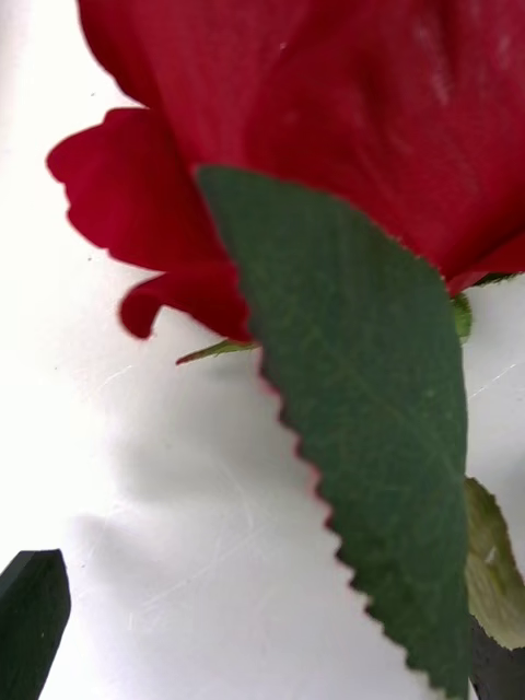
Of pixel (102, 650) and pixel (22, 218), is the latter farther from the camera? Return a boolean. false
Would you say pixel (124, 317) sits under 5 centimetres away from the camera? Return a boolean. false
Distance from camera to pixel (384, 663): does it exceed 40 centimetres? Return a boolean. false
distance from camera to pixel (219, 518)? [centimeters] 12.7 centimetres
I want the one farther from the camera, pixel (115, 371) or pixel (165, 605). pixel (165, 605)
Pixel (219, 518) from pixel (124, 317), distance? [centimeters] 6.6 centimetres
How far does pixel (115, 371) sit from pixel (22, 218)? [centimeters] 4.3 centimetres
